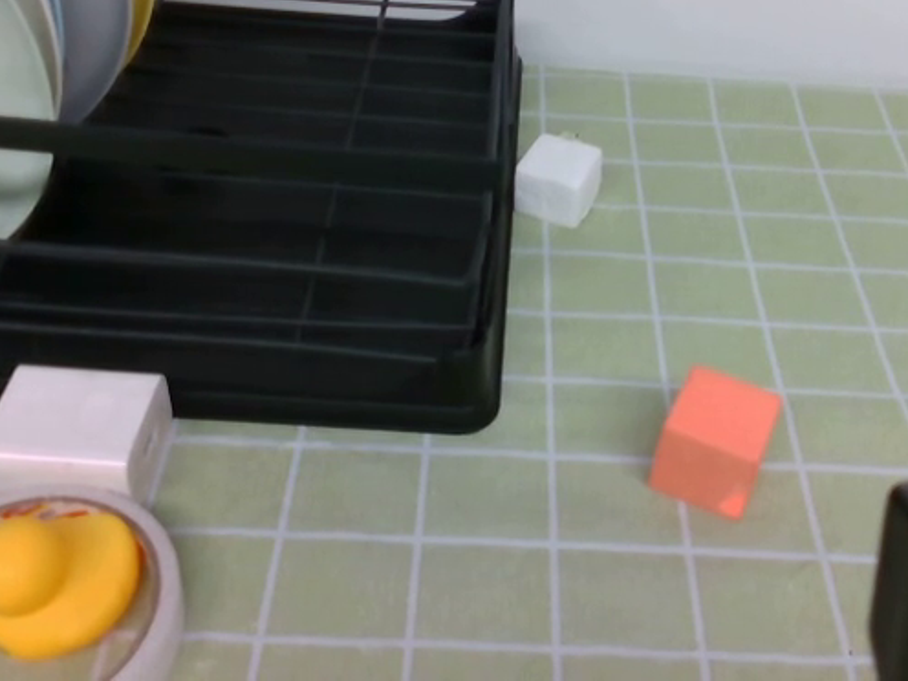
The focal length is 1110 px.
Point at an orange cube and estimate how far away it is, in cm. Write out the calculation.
Pixel: (716, 440)
Endpoints: (691, 504), (735, 379)
Size in the image = sqrt((735 - 691)^2 + (504 - 379)^2) = 133 px
Physical size ≈ 5.2 cm
Distance = focal length * physical size / size in the image = 1110 * 5.2 / 133 = 43.4 cm
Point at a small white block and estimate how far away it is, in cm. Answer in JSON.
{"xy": [559, 178], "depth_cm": 54.9}
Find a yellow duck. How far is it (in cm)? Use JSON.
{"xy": [48, 581], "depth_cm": 35.4}
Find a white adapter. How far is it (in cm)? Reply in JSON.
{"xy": [75, 431], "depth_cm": 40.6}
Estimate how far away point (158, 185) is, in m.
0.532
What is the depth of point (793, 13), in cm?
66.9
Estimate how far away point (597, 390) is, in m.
0.479
